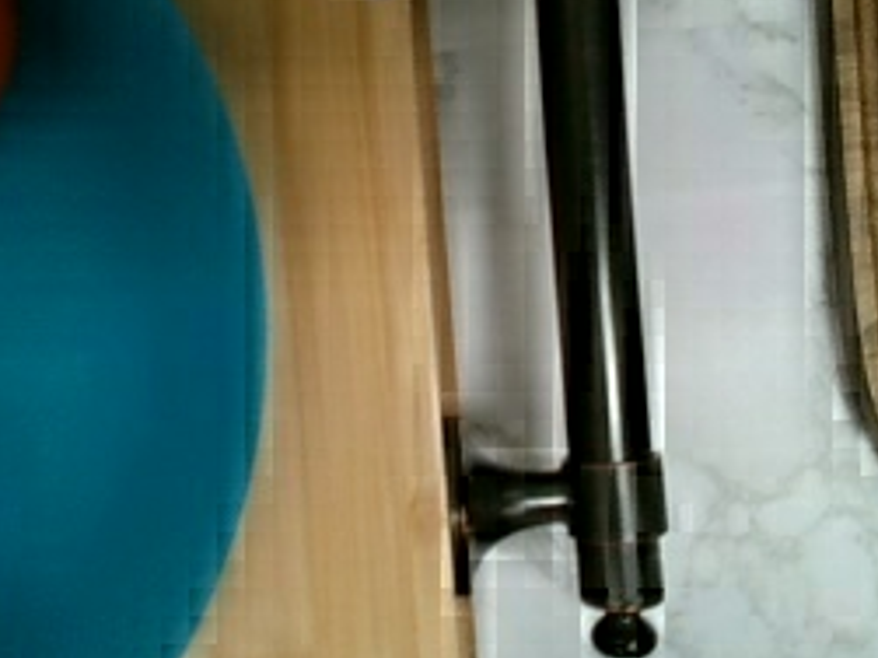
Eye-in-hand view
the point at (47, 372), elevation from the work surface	13 cm
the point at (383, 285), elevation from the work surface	13 cm
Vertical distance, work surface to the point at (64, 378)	13 cm
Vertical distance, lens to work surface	36 cm
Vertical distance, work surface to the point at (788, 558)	0 cm
